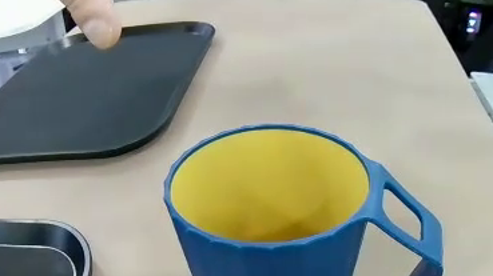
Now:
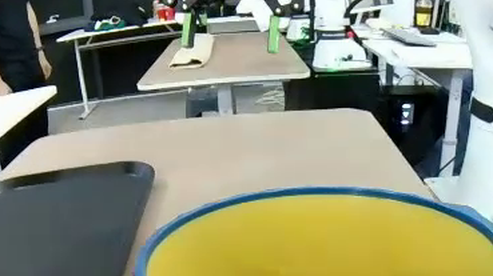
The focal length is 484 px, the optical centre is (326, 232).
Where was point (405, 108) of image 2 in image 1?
[472, 17]
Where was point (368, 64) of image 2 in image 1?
out of view
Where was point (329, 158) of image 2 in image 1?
[377, 33]
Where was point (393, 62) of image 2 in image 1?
out of view
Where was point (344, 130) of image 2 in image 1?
[395, 13]
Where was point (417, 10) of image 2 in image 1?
out of view
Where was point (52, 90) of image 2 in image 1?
out of view
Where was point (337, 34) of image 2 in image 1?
out of view
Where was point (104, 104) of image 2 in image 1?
out of view
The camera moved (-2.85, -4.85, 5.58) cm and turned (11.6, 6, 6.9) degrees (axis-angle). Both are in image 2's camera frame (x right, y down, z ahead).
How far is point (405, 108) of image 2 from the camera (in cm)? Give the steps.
Same point in image 1: (472, 17)
Lens distortion: too large to triangulate
Depth ~ 265.1 cm
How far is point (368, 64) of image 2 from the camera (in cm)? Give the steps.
Same point in image 1: out of view, so can't triangulate
Depth ~ 174.2 cm
